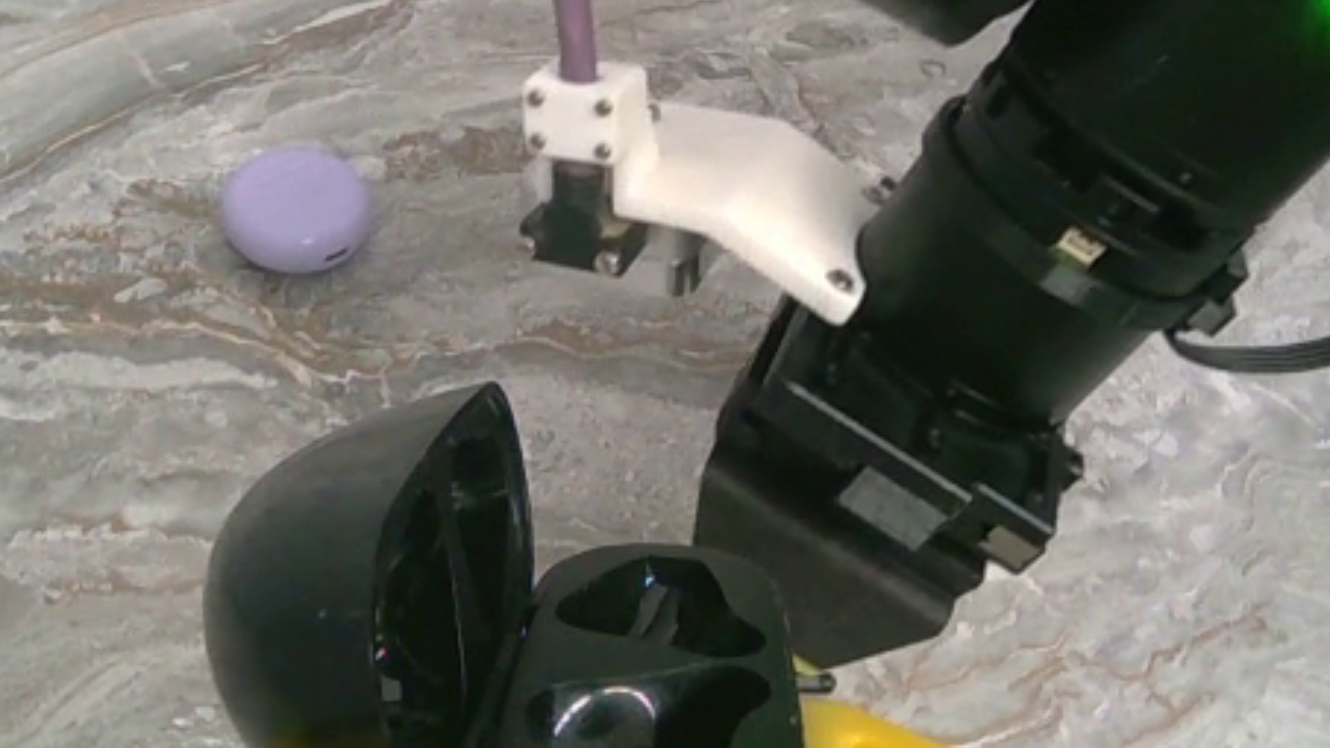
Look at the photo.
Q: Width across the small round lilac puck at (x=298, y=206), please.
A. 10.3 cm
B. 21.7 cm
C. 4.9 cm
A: C.
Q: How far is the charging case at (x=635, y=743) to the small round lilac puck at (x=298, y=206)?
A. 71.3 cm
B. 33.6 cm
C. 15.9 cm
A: B.
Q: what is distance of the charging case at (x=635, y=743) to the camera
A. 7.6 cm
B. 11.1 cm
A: A.
